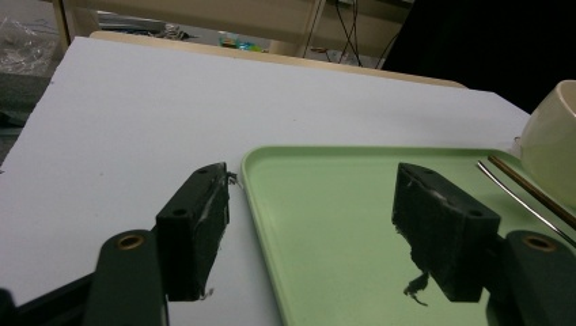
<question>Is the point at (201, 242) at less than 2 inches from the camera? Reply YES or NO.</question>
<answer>NO.</answer>
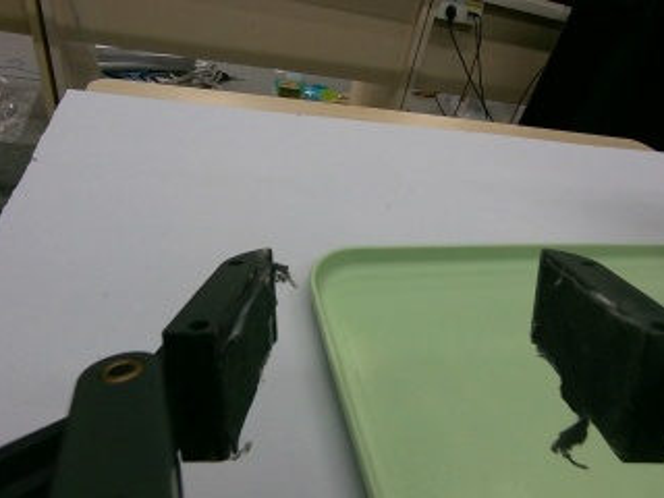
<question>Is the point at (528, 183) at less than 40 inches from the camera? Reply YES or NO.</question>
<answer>YES.</answer>
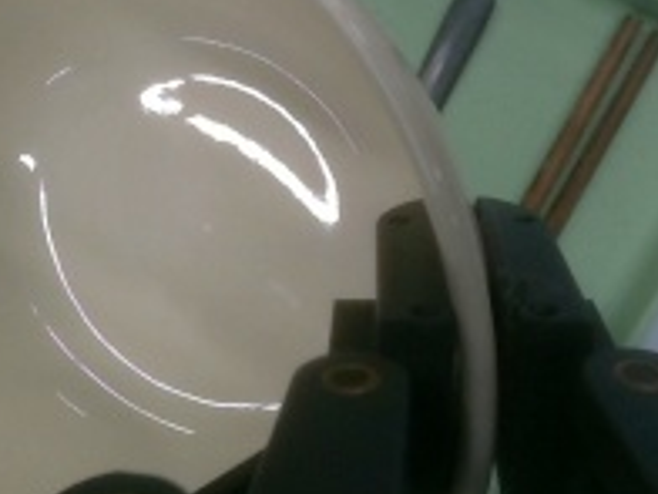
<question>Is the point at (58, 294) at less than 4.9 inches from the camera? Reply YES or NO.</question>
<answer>NO.</answer>
